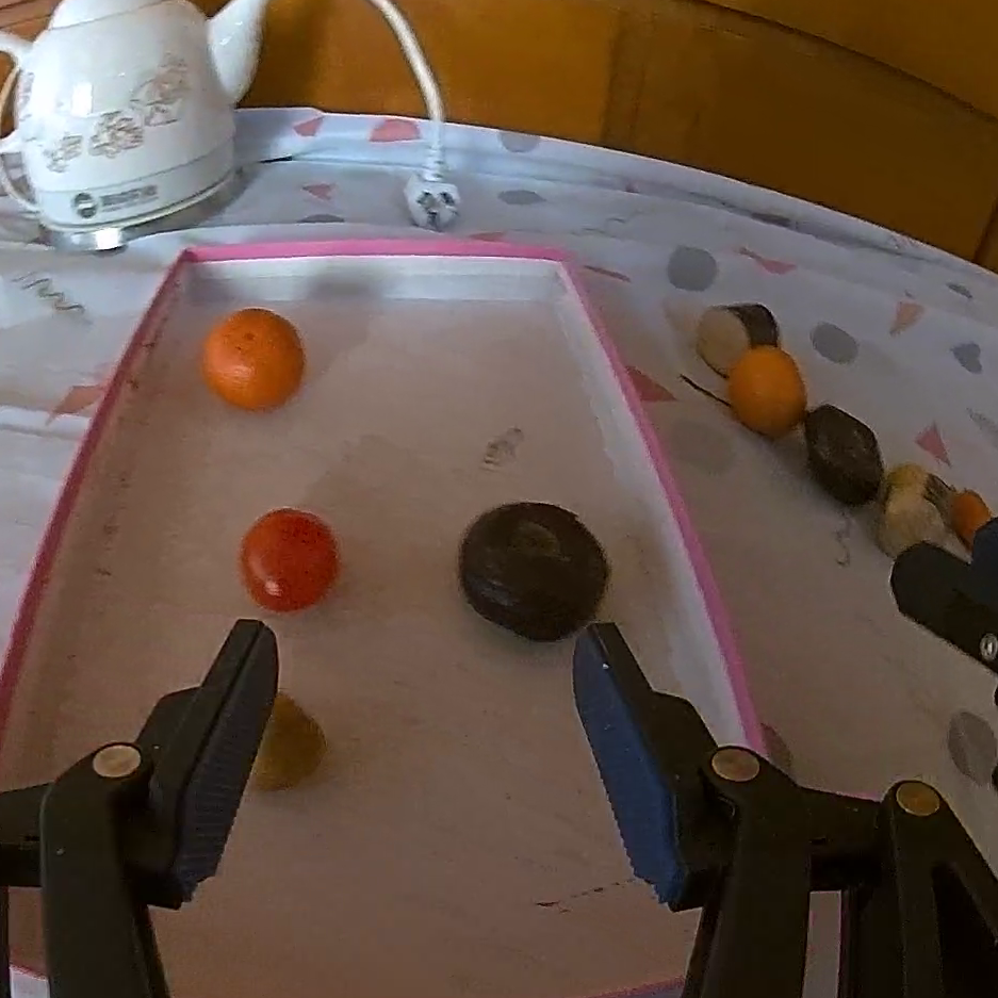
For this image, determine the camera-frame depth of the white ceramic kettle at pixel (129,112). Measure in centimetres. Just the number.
31.4
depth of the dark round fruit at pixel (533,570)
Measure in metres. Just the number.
0.176
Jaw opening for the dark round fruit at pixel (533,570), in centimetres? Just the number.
4.4
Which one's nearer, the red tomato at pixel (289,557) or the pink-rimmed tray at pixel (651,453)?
red tomato
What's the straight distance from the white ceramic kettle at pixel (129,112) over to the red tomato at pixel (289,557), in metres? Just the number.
0.298
